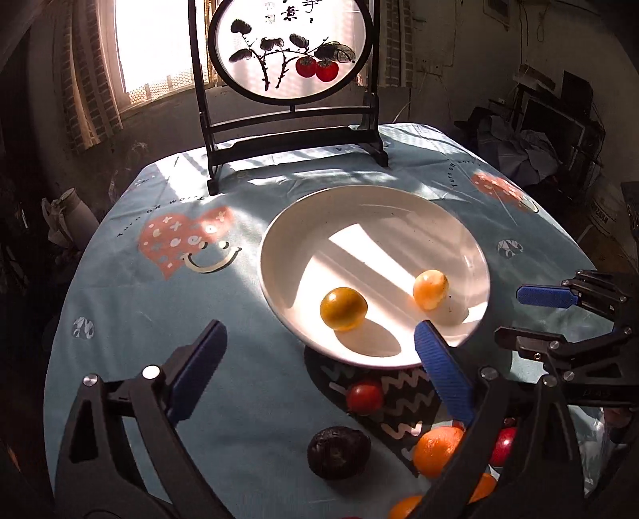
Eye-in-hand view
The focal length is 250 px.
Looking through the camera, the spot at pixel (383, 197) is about thirteen inches away.
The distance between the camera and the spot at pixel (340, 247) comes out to twelve inches.
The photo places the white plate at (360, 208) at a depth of thirteen inches.
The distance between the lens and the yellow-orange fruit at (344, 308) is eight inches.
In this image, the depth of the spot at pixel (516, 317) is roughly eight inches.
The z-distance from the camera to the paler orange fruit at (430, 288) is eight inches.
